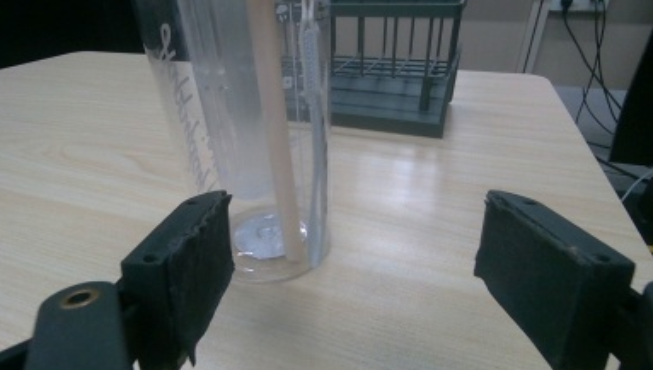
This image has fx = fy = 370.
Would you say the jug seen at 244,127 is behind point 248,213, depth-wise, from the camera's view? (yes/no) No.
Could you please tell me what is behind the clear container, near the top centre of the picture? A dark green-grey rack
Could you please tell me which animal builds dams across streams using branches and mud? Beavers build dams from branches and mud.
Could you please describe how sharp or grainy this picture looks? Slightly soft and grainy
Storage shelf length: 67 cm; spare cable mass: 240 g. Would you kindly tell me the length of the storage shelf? 67 cm
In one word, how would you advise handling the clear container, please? Gently
